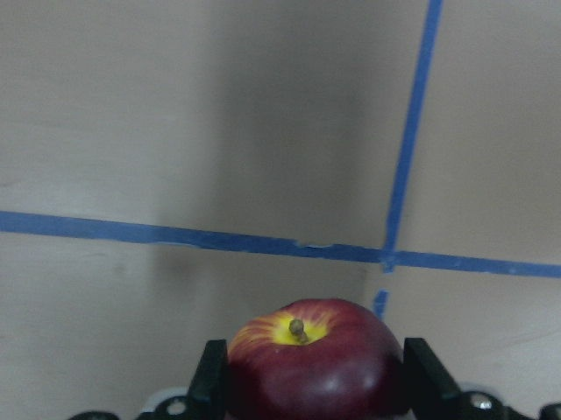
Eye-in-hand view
How far do you reckon the surface at (89, 284) is from the surface at (162, 129)? Reply in plain English.
=> Straight-line distance, the surface at (89, 284) to the surface at (162, 129): 0.091 metres.
Order the surface at (49, 320) and the surface at (341, 384) by distance to the camera: which is closest? Answer in a sentence.
=> Between the surface at (49, 320) and the surface at (341, 384), the lens is nearest to the surface at (341, 384).
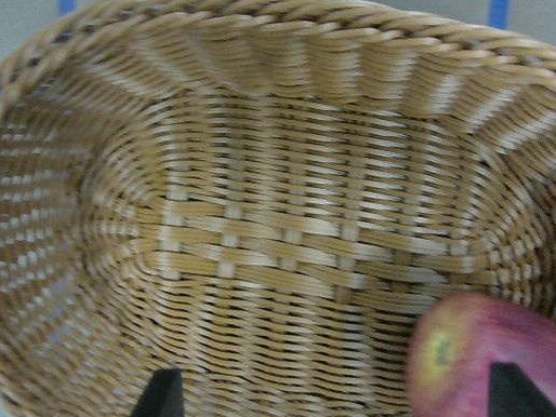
How far do you reckon the surface at (193, 198) is from the surface at (302, 94)? Reply in plain English.
=> Straight-line distance, the surface at (193, 198) to the surface at (302, 94): 0.084 metres.
Order the surface at (314, 281) and the surface at (292, 42) by distance to the camera: which is closest? Answer in a sentence.
=> Between the surface at (314, 281) and the surface at (292, 42), the lens is nearest to the surface at (292, 42).
